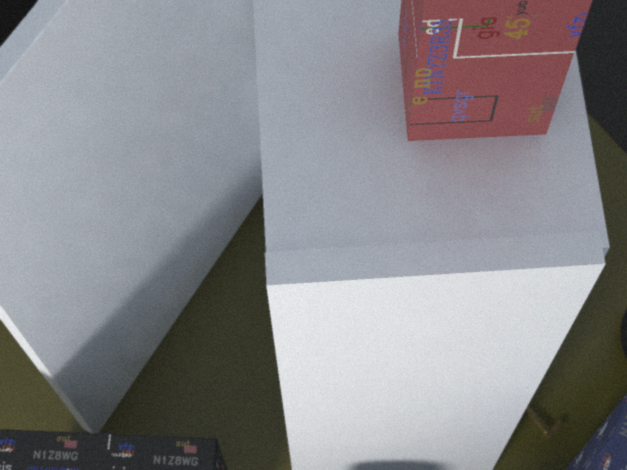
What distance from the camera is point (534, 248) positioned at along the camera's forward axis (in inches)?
23.04

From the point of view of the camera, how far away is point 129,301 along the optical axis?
3.174 ft

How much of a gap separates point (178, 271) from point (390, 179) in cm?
47.0

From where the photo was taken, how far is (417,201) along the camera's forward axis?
1.957ft

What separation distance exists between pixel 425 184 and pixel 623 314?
0.559 m

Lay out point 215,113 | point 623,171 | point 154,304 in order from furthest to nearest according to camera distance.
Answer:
point 623,171
point 154,304
point 215,113

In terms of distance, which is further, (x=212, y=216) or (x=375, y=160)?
(x=212, y=216)

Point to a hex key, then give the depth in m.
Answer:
(543, 424), 1.058 m

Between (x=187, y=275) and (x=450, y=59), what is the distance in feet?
1.868

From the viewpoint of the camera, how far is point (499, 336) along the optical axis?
26.51 inches

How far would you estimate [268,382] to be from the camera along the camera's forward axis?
1083mm

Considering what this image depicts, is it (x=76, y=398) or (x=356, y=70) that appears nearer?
(x=356, y=70)

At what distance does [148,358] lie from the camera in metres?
1.088

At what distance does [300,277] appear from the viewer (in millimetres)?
581

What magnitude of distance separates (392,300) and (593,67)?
151.2 centimetres

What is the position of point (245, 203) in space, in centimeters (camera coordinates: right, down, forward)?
(-6.2, -2.9, 111.9)

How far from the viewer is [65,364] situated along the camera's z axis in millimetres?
908

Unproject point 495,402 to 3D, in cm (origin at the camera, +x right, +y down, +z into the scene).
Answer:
(11.9, 11.0, 80.2)
